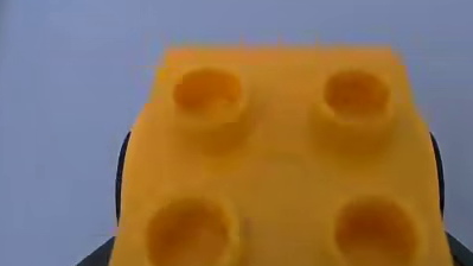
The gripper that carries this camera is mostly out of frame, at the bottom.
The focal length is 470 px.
What's the distance from my viewpoint to the yellow block at <279, 169>, in centimetres?
Answer: 7.0
If the end effector should aim straight at the yellow block at <279, 169>, what in-plane move is needed, in centimetres? Positive means right and down.
Answer: [-0.1, -3.2]
